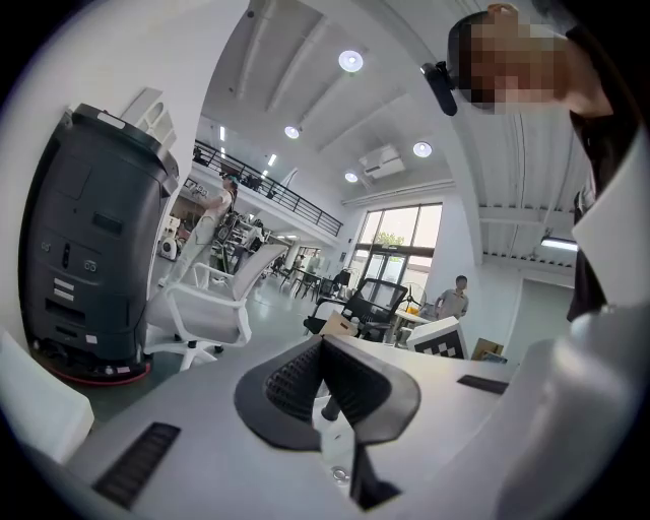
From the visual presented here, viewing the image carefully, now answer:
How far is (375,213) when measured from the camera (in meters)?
6.049

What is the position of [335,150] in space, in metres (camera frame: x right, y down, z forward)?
(0.464, -4.116, 5.040)

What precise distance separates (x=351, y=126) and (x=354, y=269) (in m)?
5.076

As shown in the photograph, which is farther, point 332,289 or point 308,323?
point 332,289

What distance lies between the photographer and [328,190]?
6.450 meters

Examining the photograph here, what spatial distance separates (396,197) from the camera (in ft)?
16.559

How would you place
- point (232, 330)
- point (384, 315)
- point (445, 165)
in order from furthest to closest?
point (445, 165), point (384, 315), point (232, 330)

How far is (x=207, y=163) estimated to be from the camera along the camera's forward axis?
389.8cm

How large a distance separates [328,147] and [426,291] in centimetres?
577.4

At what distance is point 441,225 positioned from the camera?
3.602 meters

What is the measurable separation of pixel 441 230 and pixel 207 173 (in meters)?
7.176

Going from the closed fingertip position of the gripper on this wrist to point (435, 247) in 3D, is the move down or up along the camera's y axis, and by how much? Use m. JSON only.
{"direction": "up", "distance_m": 0.401}

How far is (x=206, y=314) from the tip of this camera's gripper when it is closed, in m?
0.670

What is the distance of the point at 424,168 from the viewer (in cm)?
413.0

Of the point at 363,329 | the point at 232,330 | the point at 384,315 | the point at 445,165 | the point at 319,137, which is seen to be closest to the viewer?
the point at 232,330

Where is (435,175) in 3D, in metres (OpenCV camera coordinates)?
(3.413, -2.600, 3.718)

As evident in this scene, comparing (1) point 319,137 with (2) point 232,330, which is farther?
(1) point 319,137

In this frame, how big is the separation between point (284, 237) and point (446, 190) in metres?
6.181

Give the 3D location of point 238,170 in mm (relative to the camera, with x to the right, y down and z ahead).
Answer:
(-3074, -3262, 4662)

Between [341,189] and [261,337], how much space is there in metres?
6.851

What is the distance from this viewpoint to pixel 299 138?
482.8 cm

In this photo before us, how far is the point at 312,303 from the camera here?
3.802 metres

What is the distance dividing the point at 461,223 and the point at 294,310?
4.551m

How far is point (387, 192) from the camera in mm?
4949

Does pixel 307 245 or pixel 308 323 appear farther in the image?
pixel 307 245

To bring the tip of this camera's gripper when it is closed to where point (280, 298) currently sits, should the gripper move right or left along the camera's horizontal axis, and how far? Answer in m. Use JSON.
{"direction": "left", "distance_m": 0.952}

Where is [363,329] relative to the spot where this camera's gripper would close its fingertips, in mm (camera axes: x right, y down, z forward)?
(230, 363, 746)
